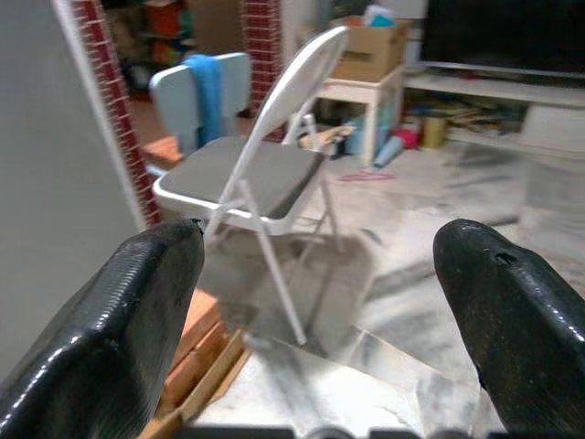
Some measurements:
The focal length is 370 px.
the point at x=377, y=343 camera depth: 0.977 meters.
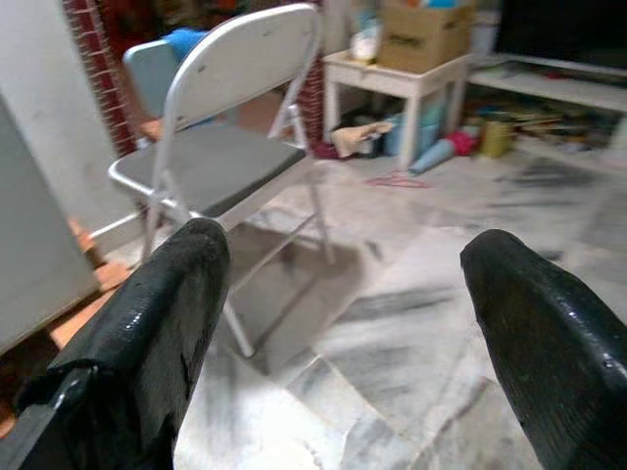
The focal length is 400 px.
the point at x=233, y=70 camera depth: 0.661 meters.
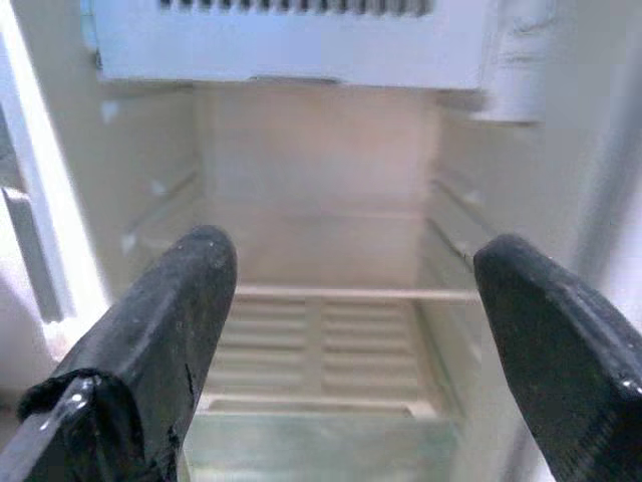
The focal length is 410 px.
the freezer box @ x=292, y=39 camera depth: 0.303 meters.
